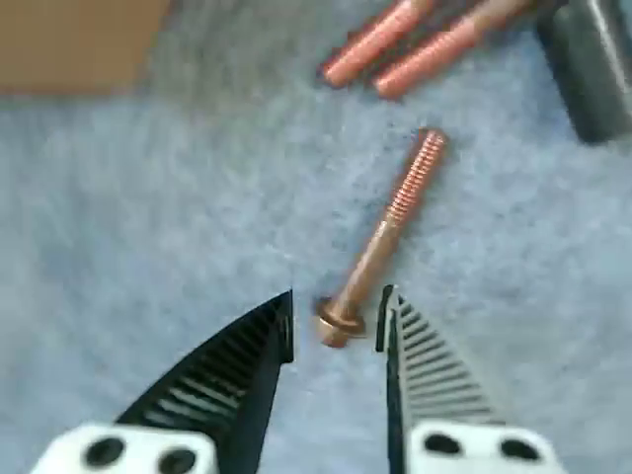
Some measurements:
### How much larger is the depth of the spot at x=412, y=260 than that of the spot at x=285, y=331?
2.6 cm

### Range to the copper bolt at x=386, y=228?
13.9 cm

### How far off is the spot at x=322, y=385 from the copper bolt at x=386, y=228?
6.6 cm

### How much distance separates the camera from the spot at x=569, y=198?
12.9 cm

